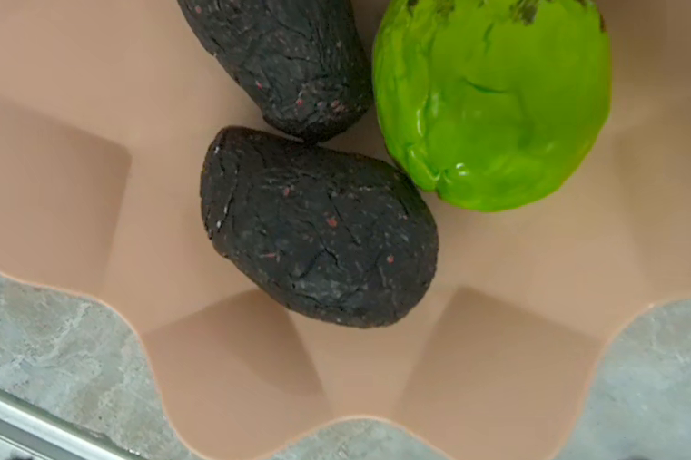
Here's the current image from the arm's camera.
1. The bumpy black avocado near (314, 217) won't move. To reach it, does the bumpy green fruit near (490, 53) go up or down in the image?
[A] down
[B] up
A
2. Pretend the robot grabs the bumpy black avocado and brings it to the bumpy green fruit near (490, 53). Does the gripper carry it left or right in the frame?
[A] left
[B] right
B
